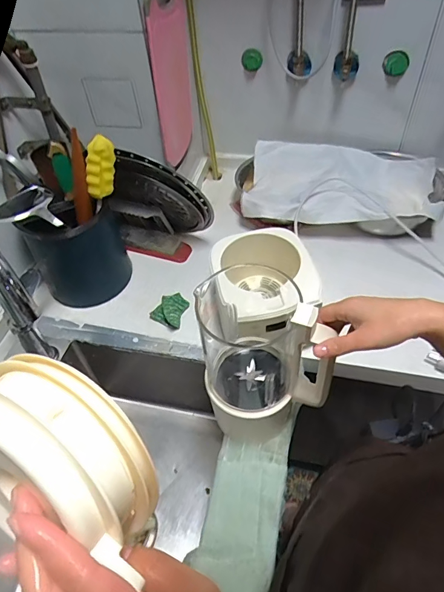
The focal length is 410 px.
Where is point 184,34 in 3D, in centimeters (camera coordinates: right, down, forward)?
(-7.9, -55.7, 87.8)

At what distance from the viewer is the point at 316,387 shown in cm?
56.7

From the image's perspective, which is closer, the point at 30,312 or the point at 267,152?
the point at 30,312

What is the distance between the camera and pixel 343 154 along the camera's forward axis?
37.86 inches

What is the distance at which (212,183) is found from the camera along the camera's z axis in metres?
1.111

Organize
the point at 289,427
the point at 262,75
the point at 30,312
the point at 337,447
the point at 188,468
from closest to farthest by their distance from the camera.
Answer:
the point at 30,312 < the point at 289,427 < the point at 188,468 < the point at 262,75 < the point at 337,447

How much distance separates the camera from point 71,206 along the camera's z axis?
752mm

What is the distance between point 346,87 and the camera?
0.890 meters

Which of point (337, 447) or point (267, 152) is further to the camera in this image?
point (337, 447)

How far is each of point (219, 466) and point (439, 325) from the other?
405mm

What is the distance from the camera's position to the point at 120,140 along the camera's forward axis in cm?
88.1

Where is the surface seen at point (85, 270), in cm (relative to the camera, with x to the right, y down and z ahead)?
(-27.0, -5.1, 81.5)

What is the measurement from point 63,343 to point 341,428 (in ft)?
2.766

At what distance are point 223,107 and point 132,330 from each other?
68.2 centimetres

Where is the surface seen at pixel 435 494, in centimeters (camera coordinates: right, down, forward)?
(12.8, 11.8, 24.6)

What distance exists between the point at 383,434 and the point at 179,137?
2.326 feet

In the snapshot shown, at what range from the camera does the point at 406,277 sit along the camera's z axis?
90.0cm

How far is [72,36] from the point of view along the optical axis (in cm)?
74.7

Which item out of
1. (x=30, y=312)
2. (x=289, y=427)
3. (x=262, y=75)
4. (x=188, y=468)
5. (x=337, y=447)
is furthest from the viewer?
(x=337, y=447)

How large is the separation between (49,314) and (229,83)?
2.327 ft

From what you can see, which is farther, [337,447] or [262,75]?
[337,447]

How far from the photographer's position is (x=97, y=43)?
74.4cm

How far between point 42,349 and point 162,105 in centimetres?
52.2
